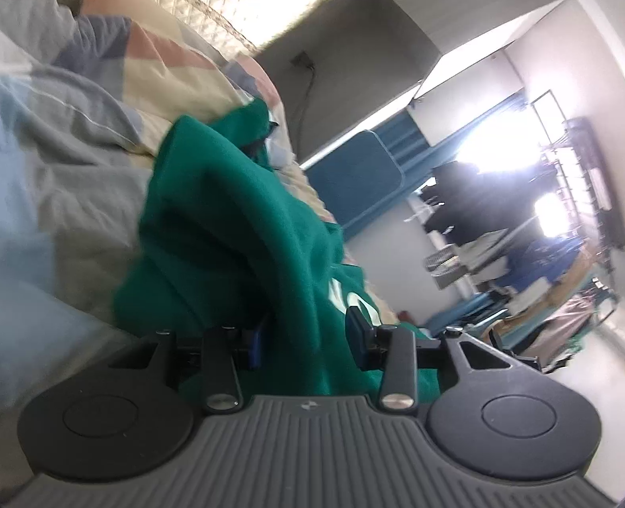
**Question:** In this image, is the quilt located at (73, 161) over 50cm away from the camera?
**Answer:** no

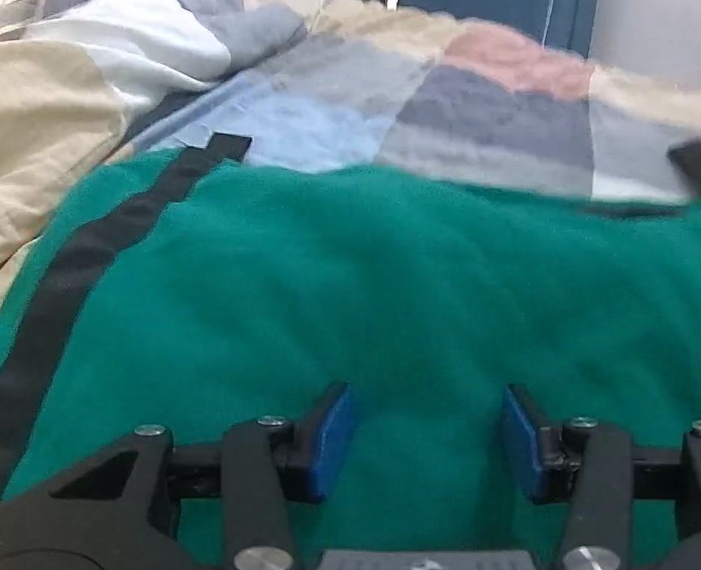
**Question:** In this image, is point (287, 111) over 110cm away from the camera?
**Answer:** no

